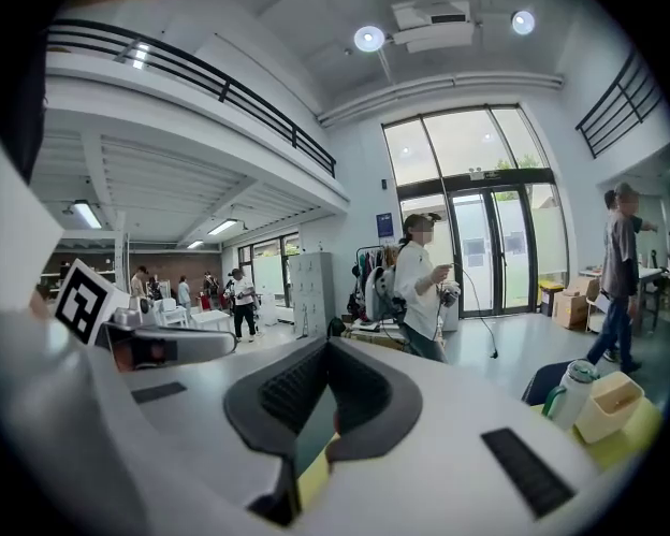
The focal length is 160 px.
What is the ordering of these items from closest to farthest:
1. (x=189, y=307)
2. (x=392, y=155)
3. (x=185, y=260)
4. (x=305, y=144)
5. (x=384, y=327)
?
(x=384, y=327) < (x=305, y=144) < (x=392, y=155) < (x=189, y=307) < (x=185, y=260)

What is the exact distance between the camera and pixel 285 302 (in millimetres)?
4697

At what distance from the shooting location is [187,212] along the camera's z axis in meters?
2.483

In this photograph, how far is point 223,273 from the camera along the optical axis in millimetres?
5481

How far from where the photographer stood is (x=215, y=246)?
5.367 m

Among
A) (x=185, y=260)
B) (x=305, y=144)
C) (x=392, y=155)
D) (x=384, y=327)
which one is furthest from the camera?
(x=185, y=260)

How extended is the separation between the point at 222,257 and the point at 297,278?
4.287m

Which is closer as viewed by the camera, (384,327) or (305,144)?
(384,327)

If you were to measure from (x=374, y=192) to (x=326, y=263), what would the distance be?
5.767ft

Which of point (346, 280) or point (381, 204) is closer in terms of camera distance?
point (381, 204)

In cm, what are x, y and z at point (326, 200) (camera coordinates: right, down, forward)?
(-13.4, -114.9, 261.5)

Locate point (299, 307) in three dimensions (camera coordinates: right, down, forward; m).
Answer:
(-0.794, 0.884, 3.489)

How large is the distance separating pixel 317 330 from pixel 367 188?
3.144 m

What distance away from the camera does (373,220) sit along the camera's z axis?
3.076m

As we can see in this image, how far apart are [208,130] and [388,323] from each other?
110.74 inches

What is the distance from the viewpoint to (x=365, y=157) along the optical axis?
121.21 inches

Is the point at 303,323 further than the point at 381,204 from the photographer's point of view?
Yes

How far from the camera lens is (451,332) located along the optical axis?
2196 mm

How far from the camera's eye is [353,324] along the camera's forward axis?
221.4 cm

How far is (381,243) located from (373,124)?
2.838 metres

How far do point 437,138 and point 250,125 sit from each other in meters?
3.574

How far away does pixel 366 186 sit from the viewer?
310.7 centimetres

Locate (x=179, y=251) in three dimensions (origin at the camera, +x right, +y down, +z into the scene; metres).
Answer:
(-5.354, -0.520, 4.279)
